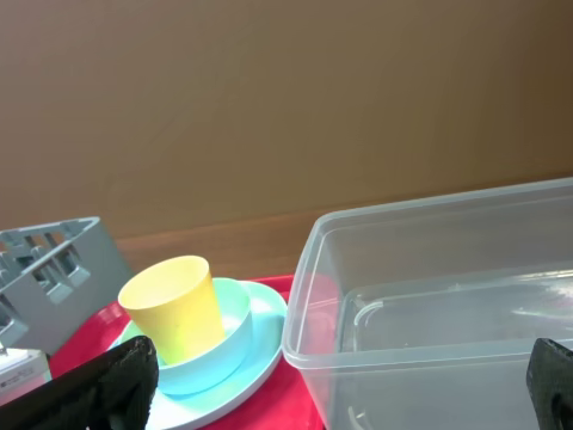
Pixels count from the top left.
how far r the fingers from the light blue bowl at (215,364)
In cm, please.
26.0 cm
Forward distance along the gripper's pointing direction, fingertips to the light blue plate at (188,411) (cm)?
14.5 cm
need to line the fingers up with the light blue plate at (188,411), which way, left or right?
Left
Should the gripper go up or down in the onboard camera view so it's aimed squarely at the light blue plate at (188,411)?
Down
